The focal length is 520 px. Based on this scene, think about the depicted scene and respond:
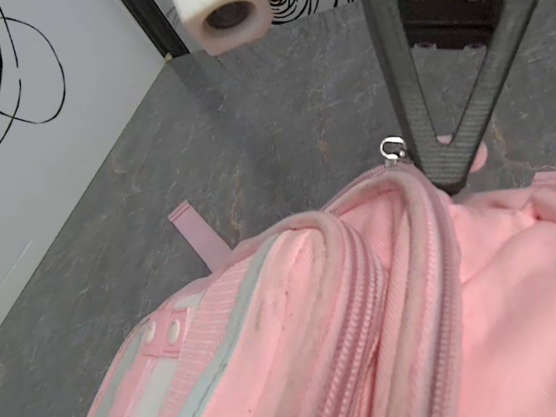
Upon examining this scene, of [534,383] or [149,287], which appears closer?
[534,383]

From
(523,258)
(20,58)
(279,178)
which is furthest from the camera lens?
(20,58)

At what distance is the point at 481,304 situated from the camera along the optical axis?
11.8 cm

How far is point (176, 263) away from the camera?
21.56 inches

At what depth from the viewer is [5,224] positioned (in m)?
0.721

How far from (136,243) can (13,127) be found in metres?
0.255

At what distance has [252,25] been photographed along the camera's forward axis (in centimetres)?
23.1

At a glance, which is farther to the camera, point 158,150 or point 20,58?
point 20,58

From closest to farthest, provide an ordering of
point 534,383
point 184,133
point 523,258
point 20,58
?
point 534,383
point 523,258
point 184,133
point 20,58

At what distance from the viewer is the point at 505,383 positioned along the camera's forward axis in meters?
0.100

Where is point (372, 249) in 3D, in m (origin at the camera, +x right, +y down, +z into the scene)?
(0.025, 0.010, 0.131)

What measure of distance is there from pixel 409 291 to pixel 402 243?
0.054ft

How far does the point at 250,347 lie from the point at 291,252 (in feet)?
0.084

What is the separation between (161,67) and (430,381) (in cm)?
90.9

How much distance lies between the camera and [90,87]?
0.837 meters

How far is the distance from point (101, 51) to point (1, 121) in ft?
0.605

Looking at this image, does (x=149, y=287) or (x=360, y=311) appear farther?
(x=149, y=287)

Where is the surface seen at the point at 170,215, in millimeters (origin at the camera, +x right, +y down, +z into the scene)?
(-110, 13, 603)

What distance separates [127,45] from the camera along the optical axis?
89.7cm

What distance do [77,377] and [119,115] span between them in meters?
0.444

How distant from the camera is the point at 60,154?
78.9 centimetres

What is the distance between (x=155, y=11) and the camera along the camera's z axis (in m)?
0.920

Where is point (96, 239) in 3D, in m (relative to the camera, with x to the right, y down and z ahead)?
(-0.203, 0.040, 0.663)
